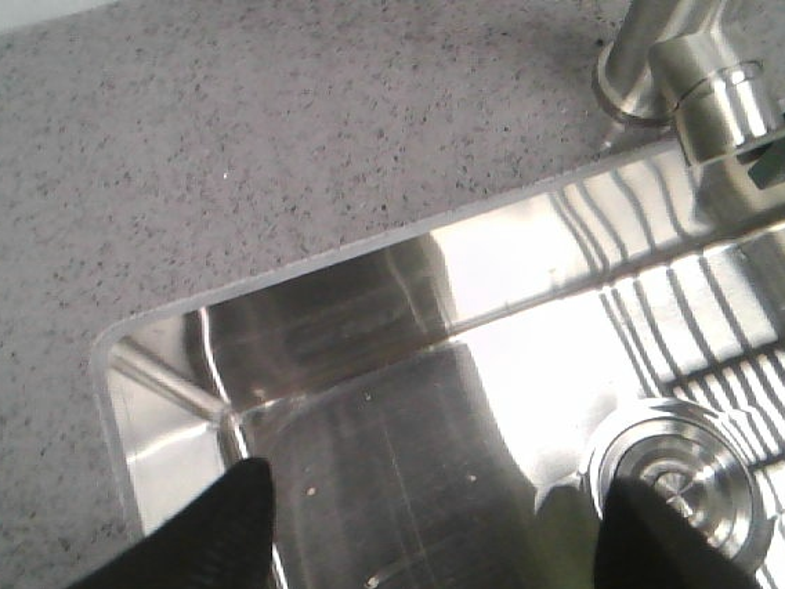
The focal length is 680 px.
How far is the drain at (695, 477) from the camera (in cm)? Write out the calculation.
Physical size ≈ 12.2 cm
Endpoints: (592, 440), (762, 502)
Size in pixels = sqrt((762 - 592)^2 + (502 - 440)^2) = 181 px
Distance from the camera = focal length * physical size / size in pixels = 680 * 12.2 / 181 = 45.8 cm
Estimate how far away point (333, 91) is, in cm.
34.5
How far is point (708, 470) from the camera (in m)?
0.479
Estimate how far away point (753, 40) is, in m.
0.362
